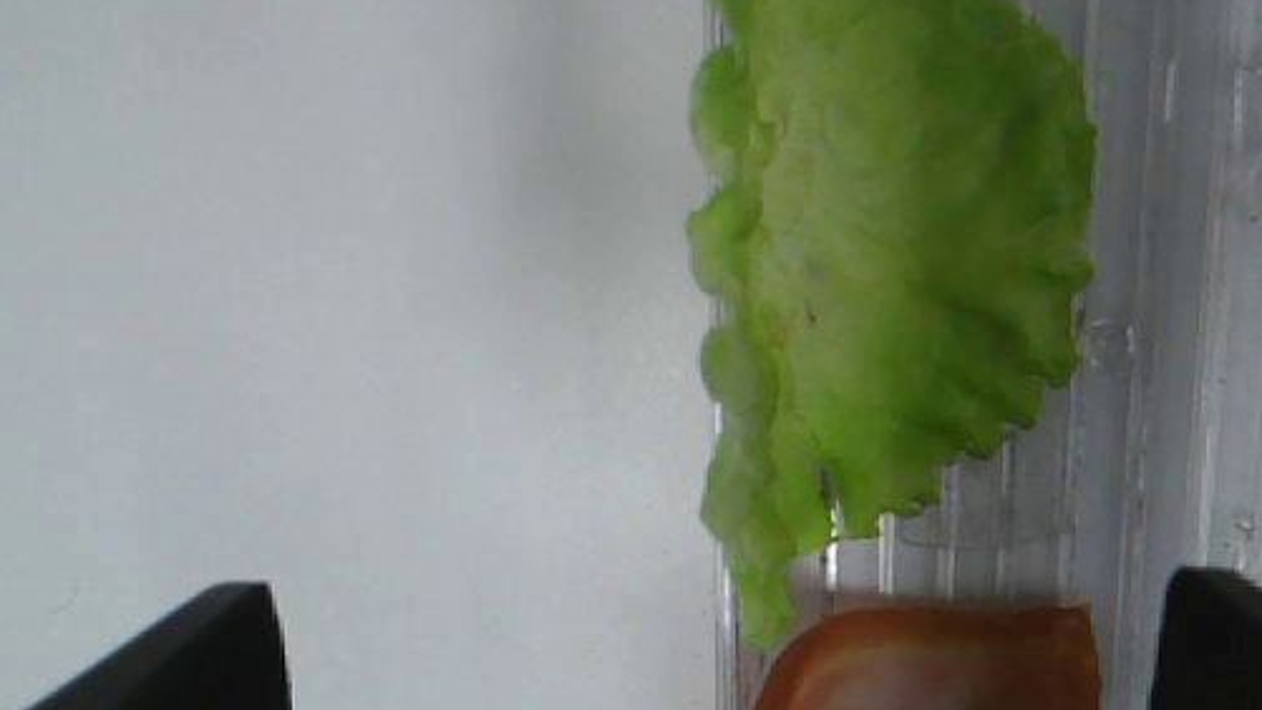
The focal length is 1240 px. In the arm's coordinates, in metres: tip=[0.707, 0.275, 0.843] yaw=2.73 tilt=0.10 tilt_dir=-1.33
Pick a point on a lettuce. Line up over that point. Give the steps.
Lettuce: pixel (892, 134)
Where the gripper would land: (746, 350)
Offset right in the picture ≈ 0.023 m
Offset up in the picture ≈ 0.040 m
Picture right, in the arm's axes = (cos(yaw), sin(yaw)) = (cos(2.73), sin(2.73)) = (-0.916, 0.400)
Picture up, in the arm's axes = (-sin(yaw), cos(yaw)) = (-0.400, -0.916)
Move = offset right · picture right + offset up · picture up = 0.023 · (-0.916, 0.400) + 0.040 · (-0.400, -0.916) = (-0.037, -0.027) m
Target = tip + move = (0.707, 0.275) + (-0.037, -0.027) = (0.670, 0.248) m
Length of the move = √((-0.037)² + (-0.027)²) = 0.046 m
Lined up to begin with (within 0.02 m)? 0.046 ≥ 0.02, so no
